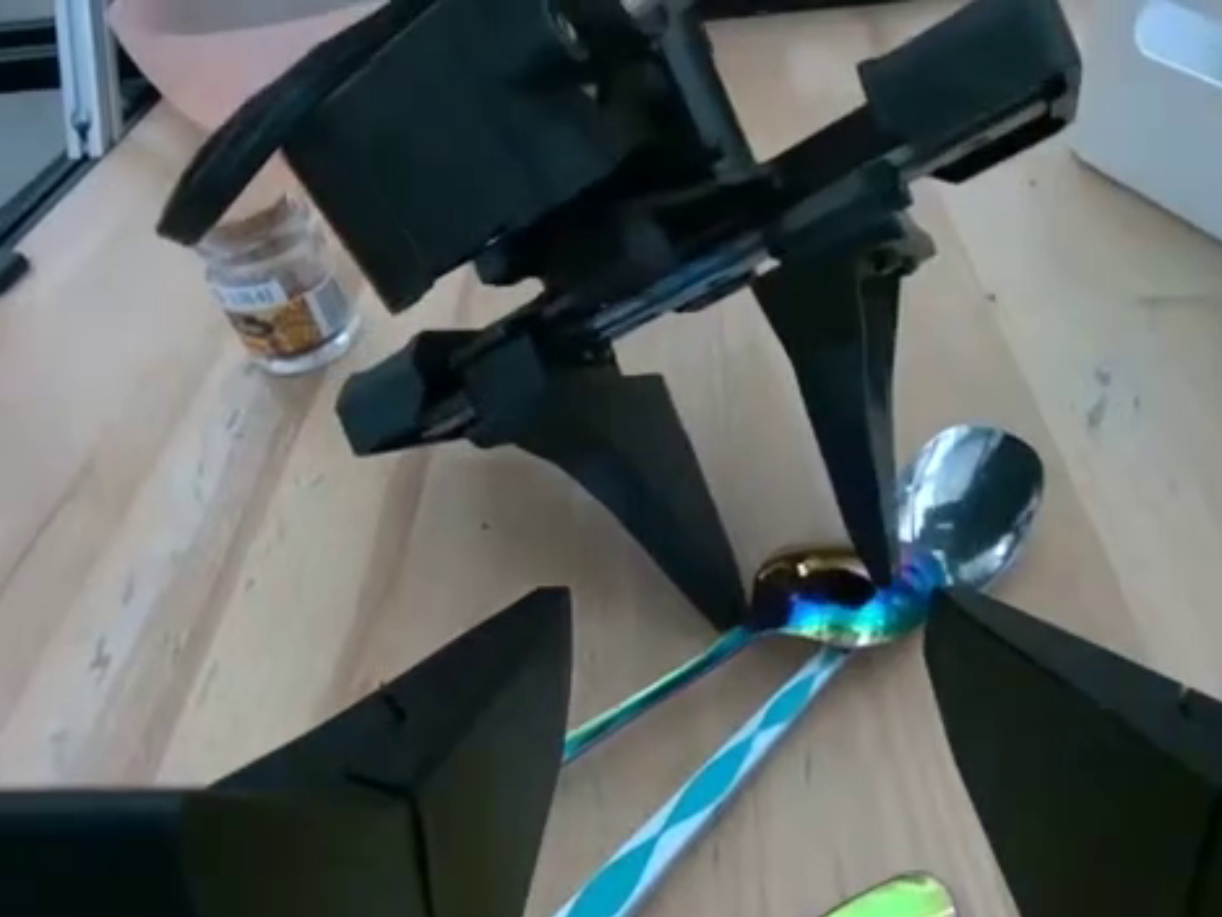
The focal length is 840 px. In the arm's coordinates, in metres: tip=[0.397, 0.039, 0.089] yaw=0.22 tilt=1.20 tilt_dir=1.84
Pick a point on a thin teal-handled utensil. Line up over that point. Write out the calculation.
Thin teal-handled utensil: at (676, 819)
Where the gripper would land: (770, 886)
Offset right in the picture ≈ -0.018 m
Offset up in the picture ≈ 0.011 m
Picture right, in the arm's axes = (cos(yaw), sin(yaw)) = (cos(0.22), sin(0.22)) = (0.976, 0.218)
Picture up, in the arm's axes = (-sin(yaw), cos(yaw)) = (-0.218, 0.976)
Move = offset right × picture right + offset up × picture up = -0.018 × (0.976, 0.218) + 0.011 × (-0.218, 0.976) = (-0.020, 0.007) m
Target = tip + move = (0.397, 0.039) + (-0.020, 0.007) = (0.377, 0.046) m
Distance to move = √((-0.020)² + 0.007²) = 0.021 m
Lined up before the move (within 0.02 m)? 0.021 ≥ 0.02, so no
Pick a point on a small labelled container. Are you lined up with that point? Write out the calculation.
Small labelled container: at (272, 264)
Where the gripper would land: (770, 886)
Offset right in the picture ≈ -0.143 m
Offset up in the picture ≈ 0.179 m
Picture right, in the arm's axes = (cos(yaw), sin(yaw)) = (cos(0.22), sin(0.22)) = (0.976, 0.218)
Picture up, in the arm's axes = (-sin(yaw), cos(yaw)) = (-0.218, 0.976)
Move = offset right × picture right + offset up × picture up = -0.143 × (0.976, 0.218) + 0.179 × (-0.218, 0.976) = (-0.179, 0.144) m
Target = tip + move = (0.397, 0.039) + (-0.179, 0.144) = (0.218, 0.183) m
Distance to move = √((-0.179)² + 0.144²) = 0.230 m
Lined up (within 0.02 m)? 0.230 ≥ 0.02, so no
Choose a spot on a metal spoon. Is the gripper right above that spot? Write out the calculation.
Metal spoon: at (970, 483)
Where the gripper would land: (770, 886)
Offset right in the picture ≈ 0.058 m
Offset up in the picture ≈ 0.084 m
Picture right, in the arm's axes = (cos(yaw), sin(yaw)) = (cos(0.22), sin(0.22)) = (0.976, 0.218)
Picture up, in the arm's axes = (-sin(yaw), cos(yaw)) = (-0.218, 0.976)
Move = offset right × picture right + offset up × picture up = 0.058 × (0.976, 0.218) + 0.084 × (-0.218, 0.976) = (0.038, 0.095) m
Target = tip + move = (0.397, 0.039) + (0.038, 0.095) = (0.435, 0.134) m
Distance to move = √(0.038² + 0.095²) = 0.102 m
Lined up (within 0.02 m)? 0.102 ≥ 0.02, so no
